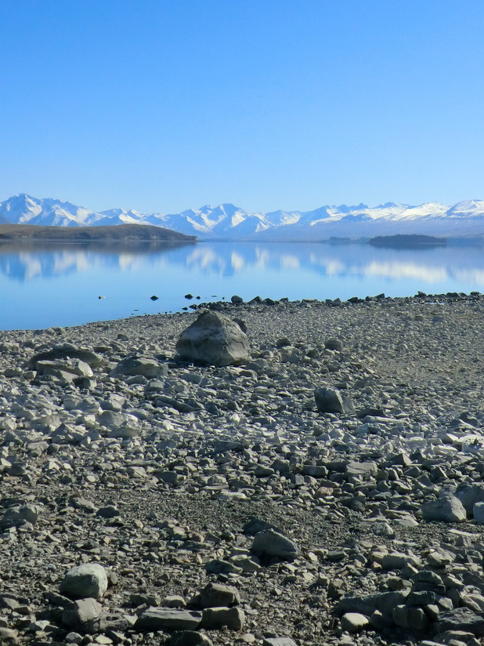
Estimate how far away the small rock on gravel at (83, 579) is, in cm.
519.1
